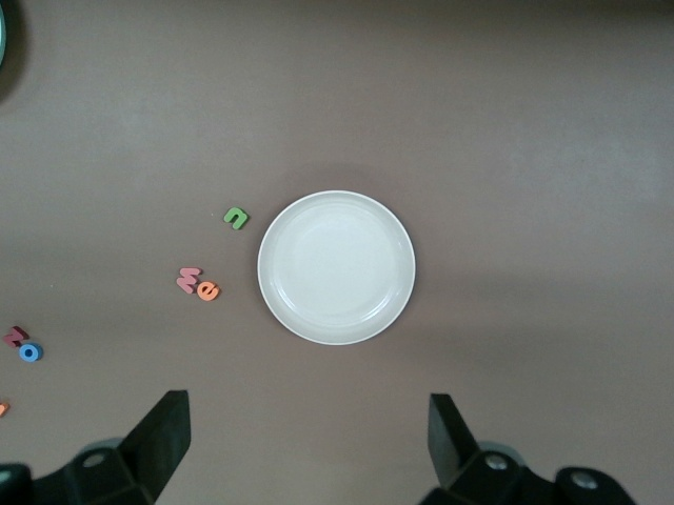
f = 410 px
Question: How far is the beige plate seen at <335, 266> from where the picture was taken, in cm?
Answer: Somewhere near 53.1 cm.

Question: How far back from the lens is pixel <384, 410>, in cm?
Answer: Approximately 57.0 cm.

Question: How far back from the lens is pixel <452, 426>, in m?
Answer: Looks like 0.122 m.

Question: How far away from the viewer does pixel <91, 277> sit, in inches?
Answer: Depth: 21.2 in.

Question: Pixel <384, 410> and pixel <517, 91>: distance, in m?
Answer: That's roughly 0.457 m.

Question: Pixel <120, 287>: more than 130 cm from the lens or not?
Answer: no

